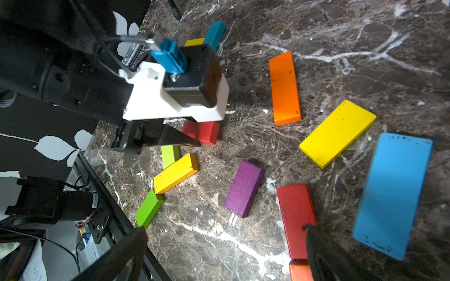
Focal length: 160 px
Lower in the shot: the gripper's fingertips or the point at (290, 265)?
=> the point at (290, 265)
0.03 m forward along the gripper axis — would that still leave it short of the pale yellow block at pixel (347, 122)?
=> yes
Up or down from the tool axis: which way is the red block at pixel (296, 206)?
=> down
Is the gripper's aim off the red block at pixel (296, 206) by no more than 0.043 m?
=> no
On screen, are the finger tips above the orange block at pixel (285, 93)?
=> no
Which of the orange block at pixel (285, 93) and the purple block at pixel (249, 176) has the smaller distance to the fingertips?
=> the purple block
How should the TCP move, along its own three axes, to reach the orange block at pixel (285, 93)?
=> 0.074 m right; 0.054 m up; 0.136 m forward
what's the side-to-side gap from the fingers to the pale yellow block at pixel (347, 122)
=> 0.116 m right
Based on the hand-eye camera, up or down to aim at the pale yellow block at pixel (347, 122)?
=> up
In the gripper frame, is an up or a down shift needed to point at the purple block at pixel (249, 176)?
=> down
